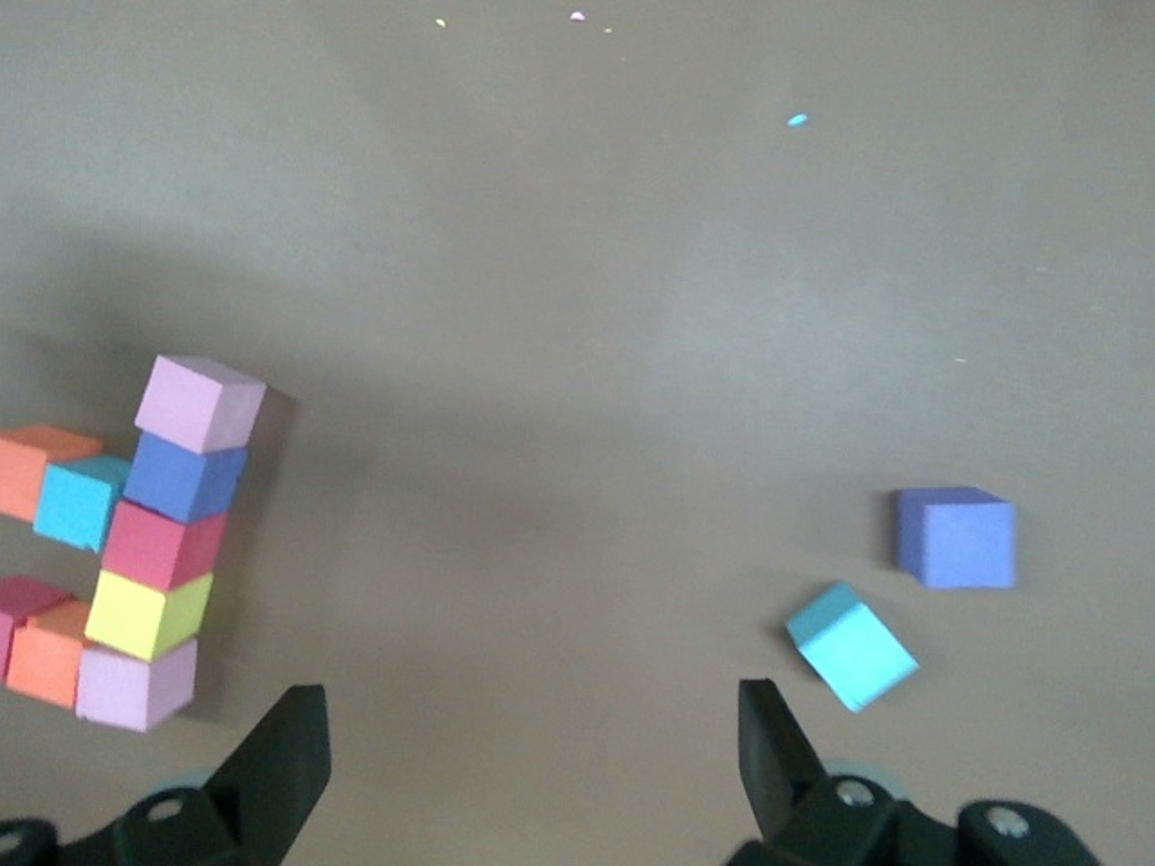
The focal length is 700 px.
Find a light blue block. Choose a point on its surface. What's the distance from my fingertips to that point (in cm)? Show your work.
Where the fingertips would meet: at (535, 690), depth ~ 16.4 cm
Light blue block: at (82, 491), depth ~ 55.5 cm
Ahead = object depth - fingertip depth = 55.5 - 16.4 = 39.1 cm
Right of the fingertips ~ -39.0 cm
Down from the fingertips ~ -1.5 cm
Straight-line distance = sqrt(ahead**2 + right**2 + down**2) = sqrt(39.1**2 + (-39.0)**2 + (-1.5)**2) = 55.2 cm
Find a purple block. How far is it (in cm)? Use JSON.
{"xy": [130, 693], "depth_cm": 56.6}
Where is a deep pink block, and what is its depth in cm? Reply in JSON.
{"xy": [26, 596], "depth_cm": 60.5}
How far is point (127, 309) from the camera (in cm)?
60.4
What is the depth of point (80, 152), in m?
0.60
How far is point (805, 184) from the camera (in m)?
0.54
